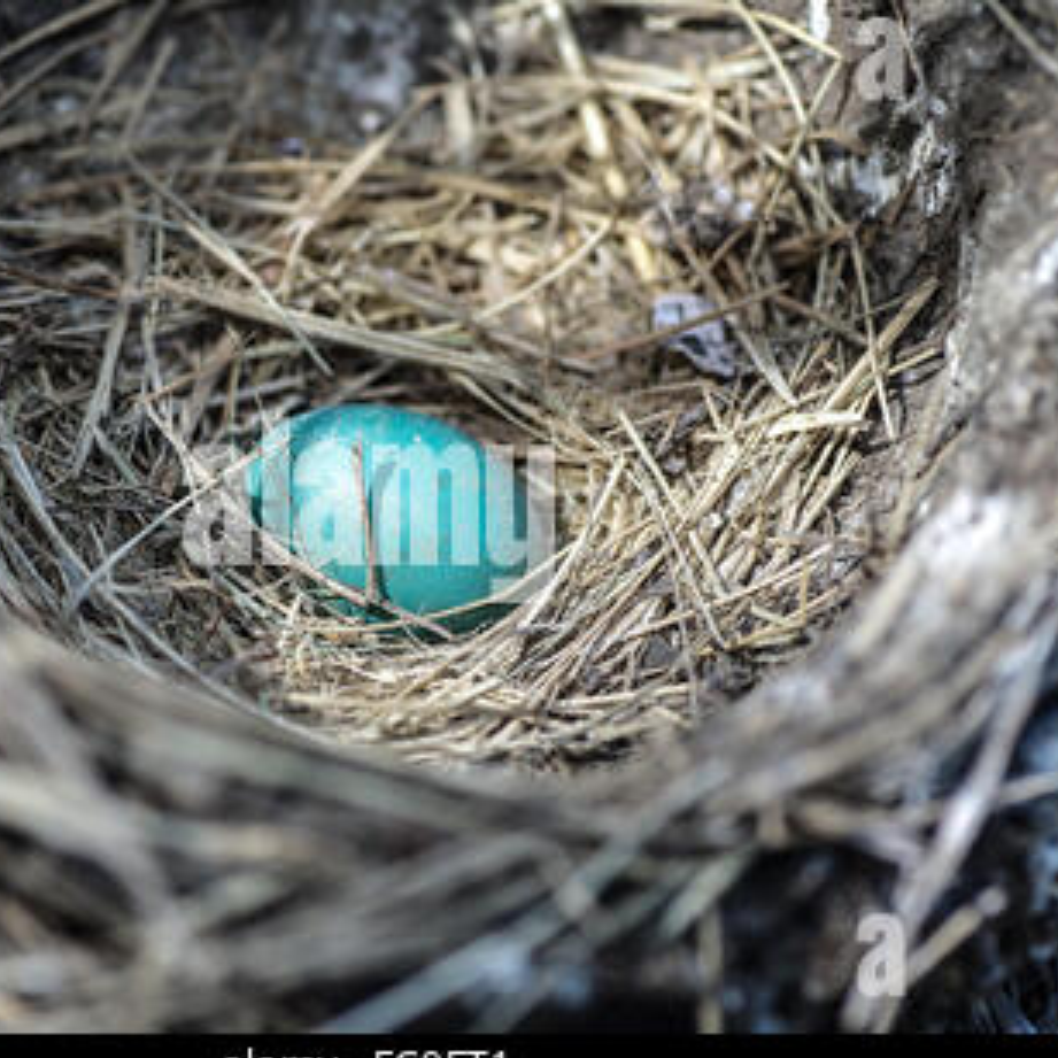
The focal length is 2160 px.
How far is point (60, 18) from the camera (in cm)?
23.2
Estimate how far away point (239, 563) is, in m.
0.215
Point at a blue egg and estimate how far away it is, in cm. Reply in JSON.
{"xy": [404, 511], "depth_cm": 20.8}
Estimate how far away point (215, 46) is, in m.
0.239
